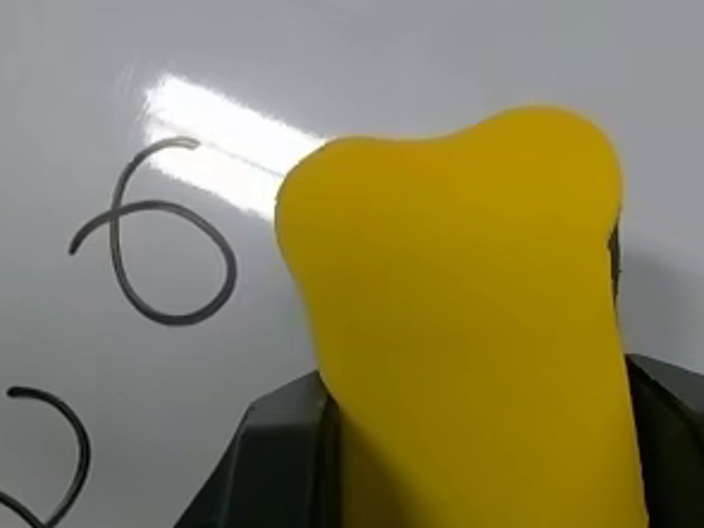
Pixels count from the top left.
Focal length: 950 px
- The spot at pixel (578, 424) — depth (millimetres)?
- The camera is 84 millimetres from the spot at pixel (578, 424).
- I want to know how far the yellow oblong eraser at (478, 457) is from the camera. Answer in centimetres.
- The depth is 8.4 centimetres.
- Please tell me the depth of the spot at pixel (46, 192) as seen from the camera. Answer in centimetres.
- Depth: 15.4 centimetres.
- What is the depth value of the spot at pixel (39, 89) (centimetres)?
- It's roughly 15.8 centimetres from the lens.
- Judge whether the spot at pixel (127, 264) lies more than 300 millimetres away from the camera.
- No
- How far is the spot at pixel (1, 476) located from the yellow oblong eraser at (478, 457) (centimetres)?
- Just about 9.4 centimetres.
